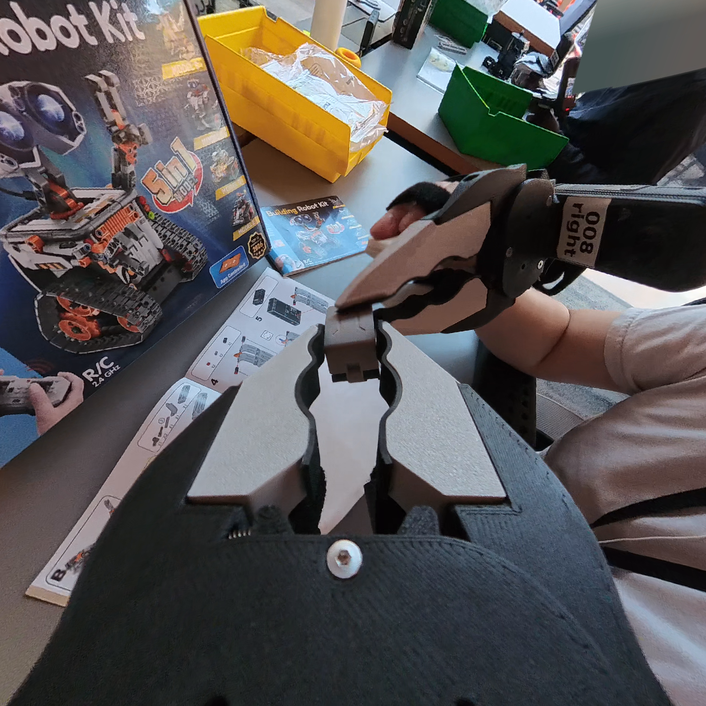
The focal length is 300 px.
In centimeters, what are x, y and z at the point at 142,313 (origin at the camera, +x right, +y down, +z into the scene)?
(-18.8, -3.6, 26.4)

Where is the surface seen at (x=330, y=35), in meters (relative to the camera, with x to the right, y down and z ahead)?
(-0.055, -0.774, 0.723)

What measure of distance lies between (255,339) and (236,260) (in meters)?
0.09

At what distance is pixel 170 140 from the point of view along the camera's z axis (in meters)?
0.24

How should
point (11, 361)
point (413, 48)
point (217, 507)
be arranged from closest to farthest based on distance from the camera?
point (217, 507) < point (11, 361) < point (413, 48)

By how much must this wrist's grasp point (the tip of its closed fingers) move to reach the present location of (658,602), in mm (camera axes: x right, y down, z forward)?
(254, 221, 93)

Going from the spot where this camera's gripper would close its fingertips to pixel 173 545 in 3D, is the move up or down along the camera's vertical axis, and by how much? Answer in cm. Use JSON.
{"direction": "down", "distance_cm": 5.1}

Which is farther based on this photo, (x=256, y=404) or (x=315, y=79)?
(x=315, y=79)

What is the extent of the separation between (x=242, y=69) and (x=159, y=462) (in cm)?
60.4

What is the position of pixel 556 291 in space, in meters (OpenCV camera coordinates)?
(0.854, -0.257, 1.241)

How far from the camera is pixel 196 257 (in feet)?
0.96

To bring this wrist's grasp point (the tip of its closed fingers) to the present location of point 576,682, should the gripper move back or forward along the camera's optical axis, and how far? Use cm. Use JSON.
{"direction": "back", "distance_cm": 11.5}

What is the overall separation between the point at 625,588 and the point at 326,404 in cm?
31.9

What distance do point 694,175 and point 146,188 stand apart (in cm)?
160.4

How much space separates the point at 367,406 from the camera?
1.069ft

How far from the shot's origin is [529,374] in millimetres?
442

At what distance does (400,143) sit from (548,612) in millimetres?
909

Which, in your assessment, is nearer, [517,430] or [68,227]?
[68,227]

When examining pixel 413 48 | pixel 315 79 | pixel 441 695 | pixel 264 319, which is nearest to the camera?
pixel 441 695

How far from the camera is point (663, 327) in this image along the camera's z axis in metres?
0.32

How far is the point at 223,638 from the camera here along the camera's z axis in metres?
0.04

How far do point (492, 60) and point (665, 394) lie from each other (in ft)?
4.93

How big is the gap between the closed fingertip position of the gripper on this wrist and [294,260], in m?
0.30

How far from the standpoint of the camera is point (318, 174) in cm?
53.7

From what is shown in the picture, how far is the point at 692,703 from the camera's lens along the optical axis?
8.00 inches

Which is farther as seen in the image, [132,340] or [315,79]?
[315,79]

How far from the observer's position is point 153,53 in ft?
0.72
